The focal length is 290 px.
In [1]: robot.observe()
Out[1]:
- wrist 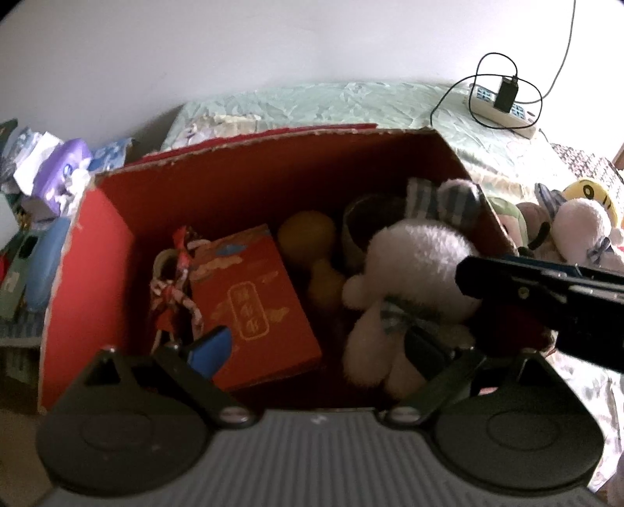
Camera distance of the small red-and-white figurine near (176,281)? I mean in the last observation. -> 20.7 centimeters from the camera.
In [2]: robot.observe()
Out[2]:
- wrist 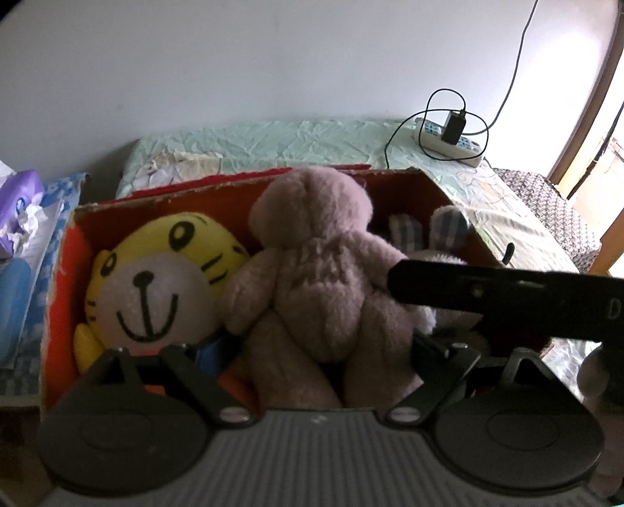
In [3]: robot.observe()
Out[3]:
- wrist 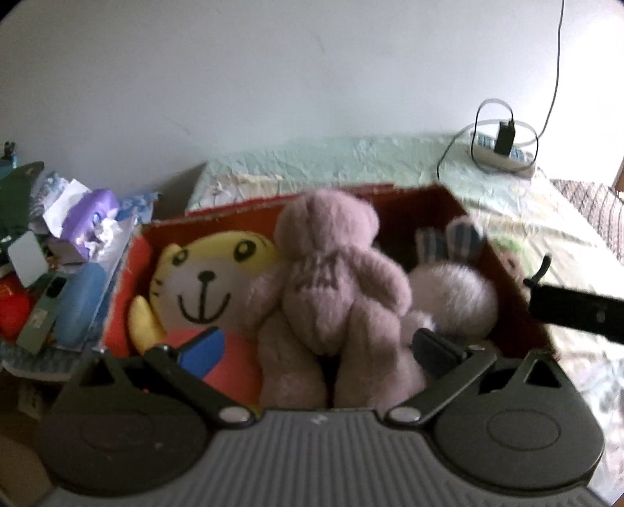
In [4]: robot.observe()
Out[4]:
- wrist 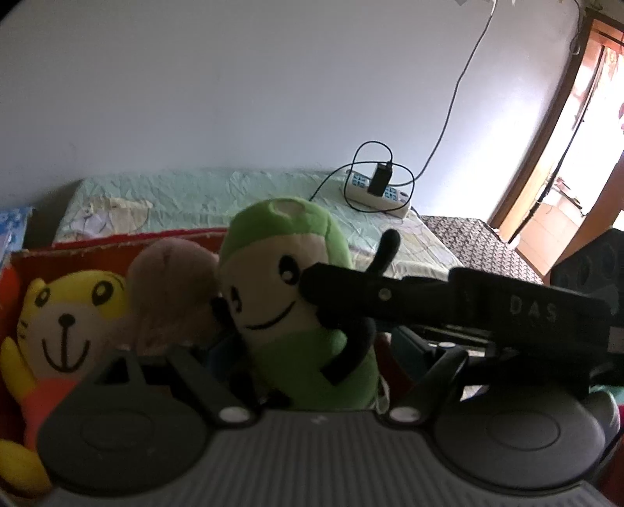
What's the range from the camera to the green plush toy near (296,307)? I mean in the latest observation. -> The green plush toy near (296,307) sits about 12.2 centimeters away.
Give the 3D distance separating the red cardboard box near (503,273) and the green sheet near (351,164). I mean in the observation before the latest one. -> Just about 41.0 centimeters.
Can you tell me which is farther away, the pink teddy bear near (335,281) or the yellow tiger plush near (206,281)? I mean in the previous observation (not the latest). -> The yellow tiger plush is further.
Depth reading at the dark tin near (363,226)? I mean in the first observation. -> I'd estimate 24.9 centimeters.
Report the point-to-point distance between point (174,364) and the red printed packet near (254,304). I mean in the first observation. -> 13.1 centimeters
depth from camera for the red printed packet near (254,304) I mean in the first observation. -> Depth: 21.3 centimeters.
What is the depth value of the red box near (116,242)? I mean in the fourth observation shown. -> I'd say 18.6 centimeters.
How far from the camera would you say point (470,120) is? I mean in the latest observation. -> Estimated at 81.0 centimeters.
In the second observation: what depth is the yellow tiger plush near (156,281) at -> 12.7 centimeters or so.
